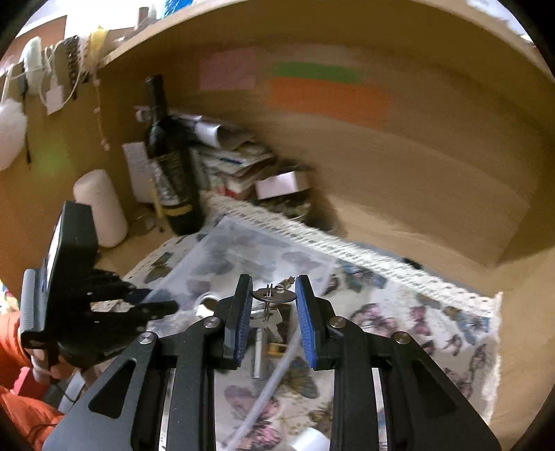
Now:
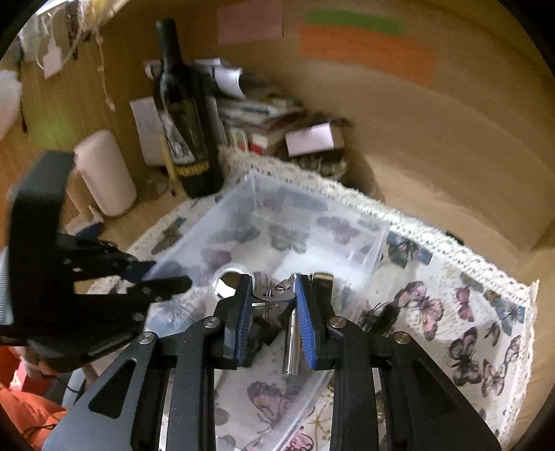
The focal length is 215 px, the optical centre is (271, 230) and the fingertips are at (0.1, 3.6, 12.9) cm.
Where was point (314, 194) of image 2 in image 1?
[279, 233]
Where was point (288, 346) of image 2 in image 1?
[255, 356]
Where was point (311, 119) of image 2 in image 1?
[279, 166]
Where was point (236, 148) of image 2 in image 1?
[214, 192]
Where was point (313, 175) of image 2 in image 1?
[279, 217]
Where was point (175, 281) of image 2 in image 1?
[166, 305]
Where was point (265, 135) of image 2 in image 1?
[239, 182]
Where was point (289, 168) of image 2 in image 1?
[259, 211]
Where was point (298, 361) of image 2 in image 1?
[265, 368]
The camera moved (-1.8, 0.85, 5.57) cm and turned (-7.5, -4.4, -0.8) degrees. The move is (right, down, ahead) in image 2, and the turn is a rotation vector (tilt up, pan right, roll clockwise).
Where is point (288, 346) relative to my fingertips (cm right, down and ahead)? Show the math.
Same point in image 1: (255, 356)
Lens distortion: too large to triangulate
Estimated depth ~ 17.3 cm
Right of the camera ~ 1.5 cm
Down from the camera ~ 10.4 cm
From the fingertips = (right, down, depth) - fingertips = (1.5, 10.4, 17.3) - (0.1, 3.6, 12.9) = (1.4, 6.8, 4.4) cm
Between the fingers? no
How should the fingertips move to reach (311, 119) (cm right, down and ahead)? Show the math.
Same point in image 1: (279, 166)
Lens distortion: too large to triangulate
Estimated depth ~ 26.8 cm
Right of the camera ~ 5.6 cm
Down from the camera ~ -15.4 cm
From the fingertips = (right, down, depth) - fingertips = (5.6, -15.4, 26.8) - (0.1, 3.6, 12.9) = (5.5, -19.0, 13.9) cm
Between the fingers? no
